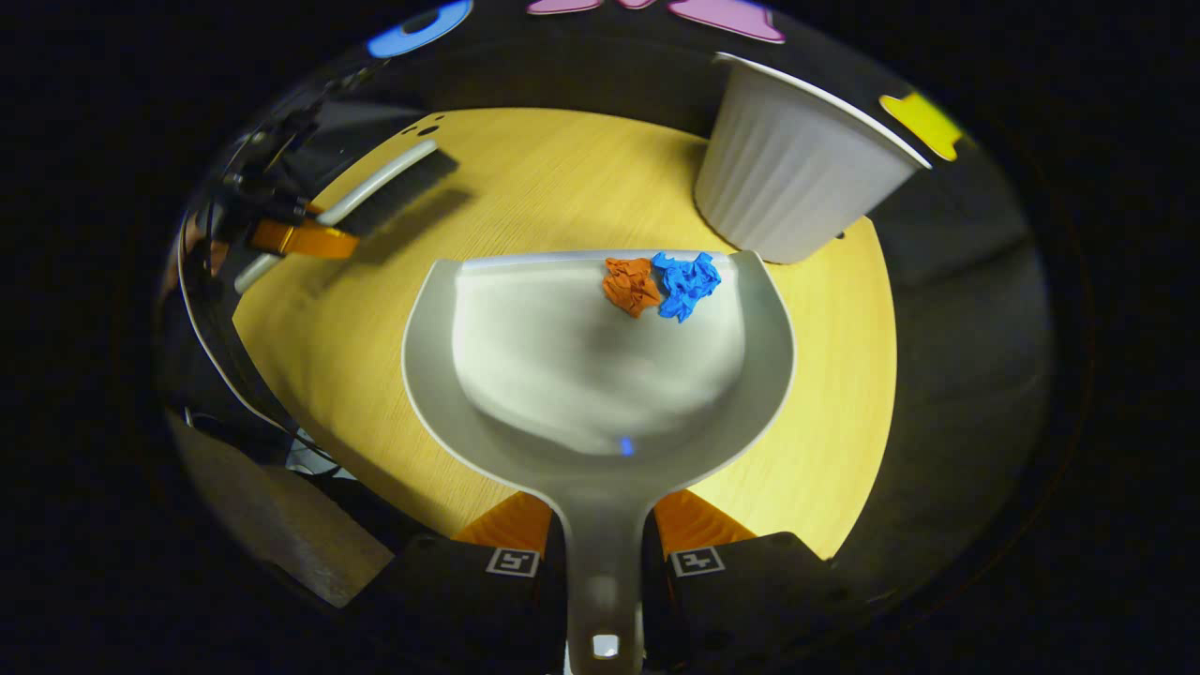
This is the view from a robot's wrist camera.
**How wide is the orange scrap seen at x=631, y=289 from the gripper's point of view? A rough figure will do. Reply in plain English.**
My estimate is 3cm.

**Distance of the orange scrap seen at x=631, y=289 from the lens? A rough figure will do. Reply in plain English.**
It's 18cm away.

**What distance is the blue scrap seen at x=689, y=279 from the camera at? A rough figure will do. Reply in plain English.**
About 18cm.

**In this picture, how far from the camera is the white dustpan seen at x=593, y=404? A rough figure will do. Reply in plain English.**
It's about 16cm away.

